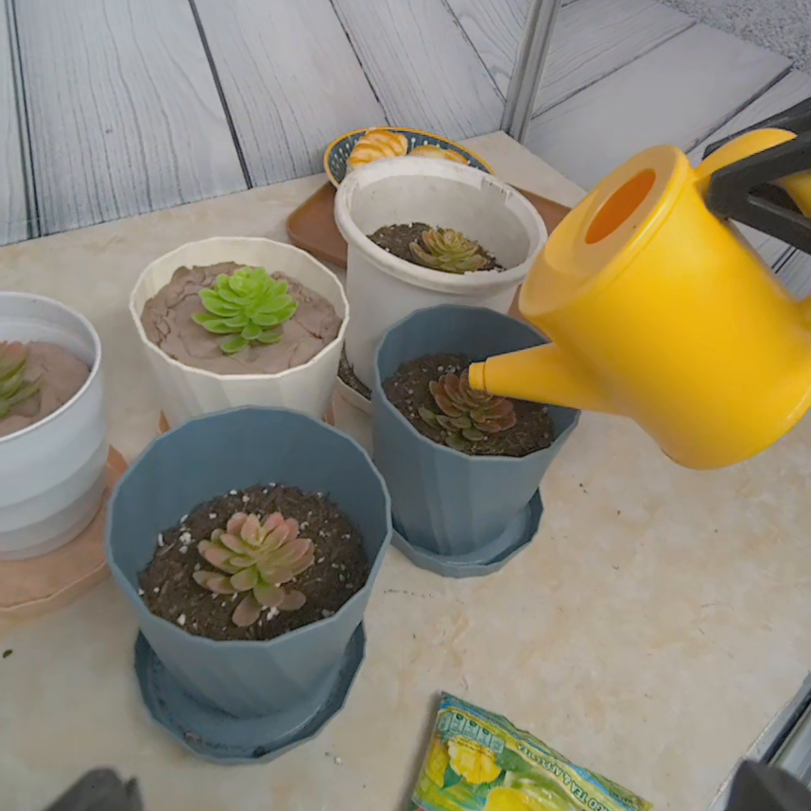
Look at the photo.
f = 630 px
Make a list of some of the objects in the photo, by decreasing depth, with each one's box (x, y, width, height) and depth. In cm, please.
1. brown tray: [287, 182, 283, 86], 68.1 cm
2. succulent plant: [410, 227, 82, 47], 50.8 cm
3. white flower pot: [335, 156, 212, 231], 46.6 cm
4. blue plant saucer: [391, 491, 153, 87], 45.7 cm
5. succulent plant: [419, 372, 97, 79], 42.0 cm
6. succulent plant: [195, 267, 104, 87], 40.4 cm
7. blue flower pot: [371, 305, 209, 254], 40.1 cm
8. white flower pot: [129, 237, 223, 190], 38.6 cm
9. blue flower pot: [105, 406, 286, 312], 35.7 cm
10. blue plant saucer: [134, 625, 232, 140], 35.5 cm
11. succulent plant: [194, 511, 120, 116], 33.8 cm

